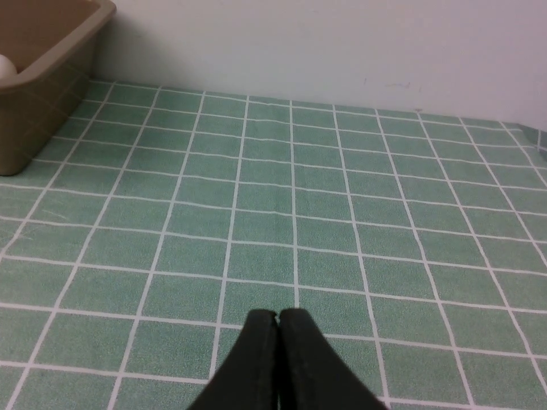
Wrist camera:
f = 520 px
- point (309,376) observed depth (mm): 85
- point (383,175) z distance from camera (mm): 472
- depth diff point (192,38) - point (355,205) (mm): 117
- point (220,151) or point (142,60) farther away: point (142,60)
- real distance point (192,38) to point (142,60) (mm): 60
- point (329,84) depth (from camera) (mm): 573
